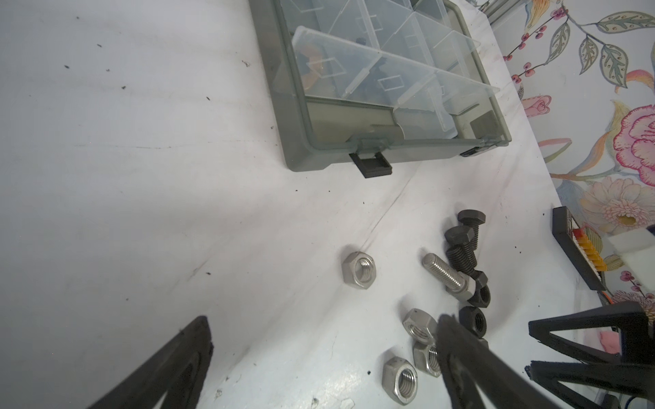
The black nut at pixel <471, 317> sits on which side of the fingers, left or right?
Right

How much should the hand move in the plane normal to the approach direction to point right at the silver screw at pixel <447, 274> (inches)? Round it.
Right: 5 inches, down: 3 inches

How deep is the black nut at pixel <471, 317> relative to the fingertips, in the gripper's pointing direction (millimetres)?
86 millimetres

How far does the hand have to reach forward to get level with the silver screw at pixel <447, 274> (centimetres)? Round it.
10 centimetres

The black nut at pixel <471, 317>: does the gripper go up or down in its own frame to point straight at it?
Down

